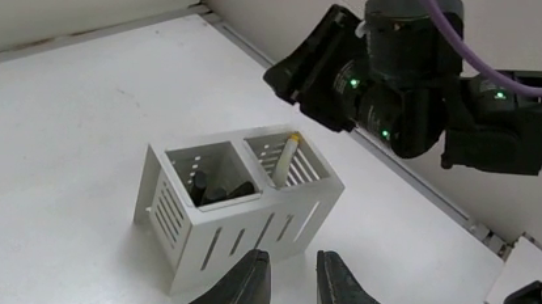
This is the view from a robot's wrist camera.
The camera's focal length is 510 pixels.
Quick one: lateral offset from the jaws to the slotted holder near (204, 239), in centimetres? 9.7 cm to the left
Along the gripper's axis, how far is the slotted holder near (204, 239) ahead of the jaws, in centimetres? ~20.5 cm
